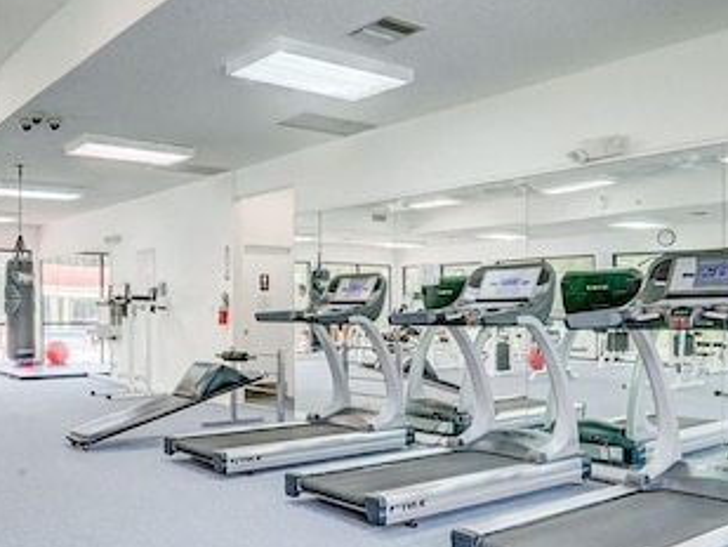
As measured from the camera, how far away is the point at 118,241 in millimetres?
10871

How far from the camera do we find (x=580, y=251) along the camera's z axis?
615 cm

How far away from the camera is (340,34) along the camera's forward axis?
15.0ft

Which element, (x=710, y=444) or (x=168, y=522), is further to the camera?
(x=710, y=444)

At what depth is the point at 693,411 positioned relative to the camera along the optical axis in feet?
23.2

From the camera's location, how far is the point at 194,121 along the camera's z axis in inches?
247

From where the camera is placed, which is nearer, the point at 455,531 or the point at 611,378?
the point at 455,531

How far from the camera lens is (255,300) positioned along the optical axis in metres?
8.37

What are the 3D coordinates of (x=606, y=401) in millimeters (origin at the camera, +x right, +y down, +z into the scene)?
(2377, 1326, 7983)

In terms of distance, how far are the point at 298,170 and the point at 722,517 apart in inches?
207

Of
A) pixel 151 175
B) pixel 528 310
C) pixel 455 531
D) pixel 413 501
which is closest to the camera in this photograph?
pixel 455 531

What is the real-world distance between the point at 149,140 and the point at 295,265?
80.8 inches

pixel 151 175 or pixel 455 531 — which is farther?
pixel 151 175

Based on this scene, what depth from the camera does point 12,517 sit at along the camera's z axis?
11.8 feet

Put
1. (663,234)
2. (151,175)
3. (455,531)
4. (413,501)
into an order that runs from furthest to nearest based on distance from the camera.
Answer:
(151,175)
(663,234)
(413,501)
(455,531)

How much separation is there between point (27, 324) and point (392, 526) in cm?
1031

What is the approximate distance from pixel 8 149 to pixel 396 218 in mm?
3936

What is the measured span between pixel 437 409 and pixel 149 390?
4594mm

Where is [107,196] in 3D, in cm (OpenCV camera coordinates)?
(-377, -114, 1018)

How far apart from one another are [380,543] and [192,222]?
6434 mm

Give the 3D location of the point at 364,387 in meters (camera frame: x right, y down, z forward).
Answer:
(-0.04, 1.33, 8.50)

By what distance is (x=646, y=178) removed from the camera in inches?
219

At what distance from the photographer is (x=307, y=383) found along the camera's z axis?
8.82m
